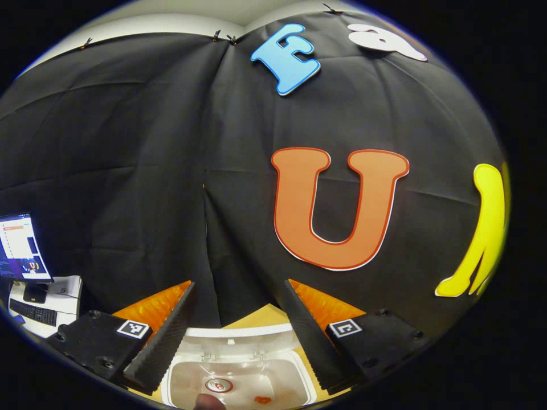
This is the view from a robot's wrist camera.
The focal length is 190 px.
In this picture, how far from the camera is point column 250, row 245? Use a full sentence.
From the viewpoint of this photo, point column 250, row 245 is 51.3 centimetres away.
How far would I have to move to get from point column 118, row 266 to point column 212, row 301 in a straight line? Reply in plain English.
Straight-line distance, point column 118, row 266 to point column 212, row 301: 45.4 centimetres.
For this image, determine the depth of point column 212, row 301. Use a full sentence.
Measured from the camera, point column 212, row 301 is 68.8 centimetres away.
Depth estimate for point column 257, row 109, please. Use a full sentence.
Along the camera's viewing axis, point column 257, row 109 is 47.6 centimetres out.
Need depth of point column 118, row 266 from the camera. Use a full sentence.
The photo places point column 118, row 266 at a depth of 49.5 centimetres.
